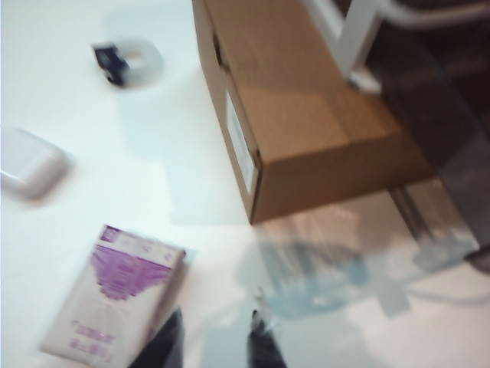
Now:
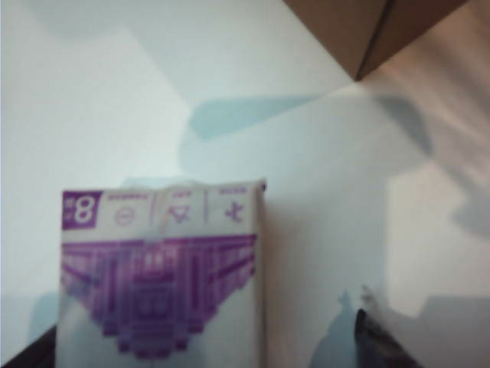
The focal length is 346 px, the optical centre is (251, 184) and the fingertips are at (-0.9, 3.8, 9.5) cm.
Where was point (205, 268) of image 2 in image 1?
[146, 273]
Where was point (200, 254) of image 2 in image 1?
[147, 267]
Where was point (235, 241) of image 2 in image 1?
[162, 267]
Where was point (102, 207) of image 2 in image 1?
[119, 236]
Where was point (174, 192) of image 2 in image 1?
[148, 240]
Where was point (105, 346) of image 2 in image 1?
[96, 287]
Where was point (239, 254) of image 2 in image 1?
[161, 273]
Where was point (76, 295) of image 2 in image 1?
[92, 264]
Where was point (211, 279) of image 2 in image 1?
[146, 277]
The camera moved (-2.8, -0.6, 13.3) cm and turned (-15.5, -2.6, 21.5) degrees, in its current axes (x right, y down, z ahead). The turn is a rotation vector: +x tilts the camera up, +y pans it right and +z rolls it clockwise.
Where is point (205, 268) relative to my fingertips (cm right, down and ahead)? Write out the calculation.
In image 1: (146, 273)
Lens distortion: small
Without the rotation = (146, 273) rotated by (15.5, 2.6, -21.5) degrees = (188, 207)
Parallax in y = 207 - 268 = -61 px
Pixels from centre = 207 - 184 = 23 px
Depth = (focal length * move down - pixels from centre * move ahead) / parallax = (346 * (-0.6) - 23 * 13.3) / (-61) = (-207.6 - 305.9) / (-61) = -513.5 / (-61) = 8.4 cm
Right of the camera = (x - centre x) * depth / focal length = (205 - 251) * 8.4 / 346 = -1.1 cm
Down from the camera = (y - centre y) * depth / focal length = (268 - 184) * 8.4 / 346 = 2.0 cm
Offset = (right, down, depth) - fingertips = (-1.1, 2.0, 8.4) - (-0.9, 3.8, 9.5) = (-0.2, -1.8, -1.1) cm
Between the fingers? no
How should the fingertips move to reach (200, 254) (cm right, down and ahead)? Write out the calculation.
In image 1: (147, 267)
Lens distortion: small
Without the rotation = (147, 267) rotated by (15.5, 2.6, -21.5) degrees = (186, 201)
Parallax in y = 201 - 254 = -53 px
Pixels from centre = 201 - 184 = 17 px
Depth = (focal length * move down - pixels from centre * move ahead) / parallax = (346 * (-0.6) - 17 * 13.3) / (-53) = (-207.6 - 226.1) / (-53) = -433.7 / (-53) = 8.2 cm
Right of the camera = (x - centre x) * depth / focal length = (200 - 251) * 8.2 / 346 = -1.2 cm
Down from the camera = (y - centre y) * depth / focal length = (254 - 184) * 8.2 / 346 = 1.7 cm
Offset = (right, down, depth) - fingertips = (-1.2, 1.7, 8.2) - (-0.9, 3.8, 9.5) = (-0.3, -2.1, -1.3) cm
Between the fingers? no
